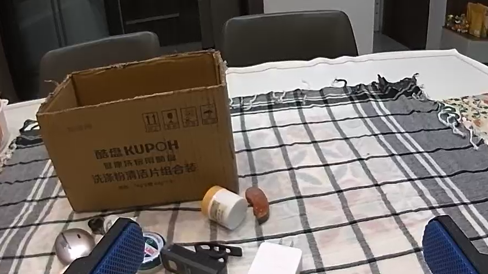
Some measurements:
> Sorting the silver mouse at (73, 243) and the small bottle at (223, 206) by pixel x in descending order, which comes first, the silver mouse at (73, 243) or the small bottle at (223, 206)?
the small bottle
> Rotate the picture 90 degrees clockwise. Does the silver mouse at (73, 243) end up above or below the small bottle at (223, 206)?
above
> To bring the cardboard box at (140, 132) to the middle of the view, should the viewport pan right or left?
left
